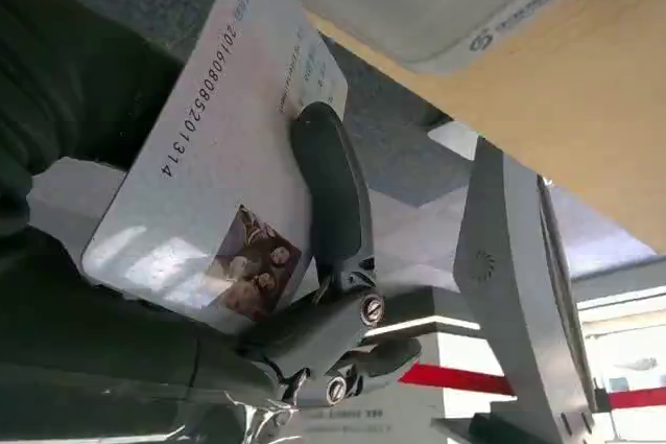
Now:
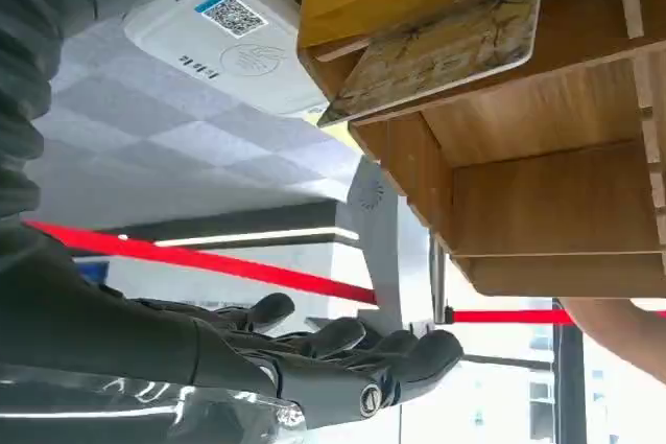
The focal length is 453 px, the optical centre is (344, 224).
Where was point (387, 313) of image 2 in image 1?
[529, 405]
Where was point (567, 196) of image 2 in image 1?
out of view
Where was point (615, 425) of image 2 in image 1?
out of view
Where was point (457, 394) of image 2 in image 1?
out of view
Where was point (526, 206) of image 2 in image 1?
out of view
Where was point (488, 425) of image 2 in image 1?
out of view
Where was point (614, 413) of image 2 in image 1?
out of view
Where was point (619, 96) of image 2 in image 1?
out of view
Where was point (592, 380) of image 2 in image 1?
out of view
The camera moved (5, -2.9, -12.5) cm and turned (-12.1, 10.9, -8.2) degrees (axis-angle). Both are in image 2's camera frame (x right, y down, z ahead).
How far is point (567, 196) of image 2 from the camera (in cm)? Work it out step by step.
Same point in image 1: out of view, so can't triangulate
Estimated depth ≈ 21.9 cm
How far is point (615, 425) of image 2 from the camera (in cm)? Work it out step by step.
Same point in image 1: out of view, so can't triangulate
Estimated depth ≈ 304.1 cm
